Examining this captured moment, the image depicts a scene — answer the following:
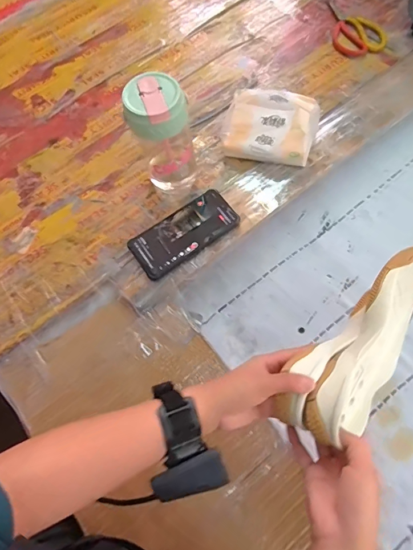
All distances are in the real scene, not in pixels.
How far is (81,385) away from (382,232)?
0.53 metres

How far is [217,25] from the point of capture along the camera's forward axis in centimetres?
79.8

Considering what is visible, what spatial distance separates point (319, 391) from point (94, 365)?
0.33 metres

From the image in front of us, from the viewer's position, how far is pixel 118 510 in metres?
0.49

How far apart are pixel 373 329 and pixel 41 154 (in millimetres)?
634

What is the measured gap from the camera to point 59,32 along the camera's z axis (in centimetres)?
82.7

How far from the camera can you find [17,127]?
744 millimetres

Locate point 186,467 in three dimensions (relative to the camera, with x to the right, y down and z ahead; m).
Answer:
(-0.018, 0.180, 0.369)

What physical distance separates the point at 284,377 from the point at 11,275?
465mm

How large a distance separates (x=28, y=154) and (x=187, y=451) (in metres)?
0.60

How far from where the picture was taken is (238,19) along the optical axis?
0.80 m

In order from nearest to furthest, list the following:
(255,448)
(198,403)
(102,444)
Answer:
1. (102,444)
2. (198,403)
3. (255,448)

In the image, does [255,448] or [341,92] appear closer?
[255,448]

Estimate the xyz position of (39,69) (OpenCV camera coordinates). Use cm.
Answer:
(-34.8, -42.9, 80.3)

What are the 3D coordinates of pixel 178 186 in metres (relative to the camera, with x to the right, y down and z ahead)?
(-0.046, -0.151, 0.649)

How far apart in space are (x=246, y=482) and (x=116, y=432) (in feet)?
0.71

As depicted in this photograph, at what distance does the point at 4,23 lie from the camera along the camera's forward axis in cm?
86.9

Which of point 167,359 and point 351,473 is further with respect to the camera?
point 167,359

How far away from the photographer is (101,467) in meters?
0.35

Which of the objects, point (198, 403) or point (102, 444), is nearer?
point (102, 444)

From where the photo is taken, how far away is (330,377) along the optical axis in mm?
377

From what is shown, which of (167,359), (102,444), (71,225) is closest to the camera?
(102,444)

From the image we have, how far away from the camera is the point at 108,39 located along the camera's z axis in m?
0.81
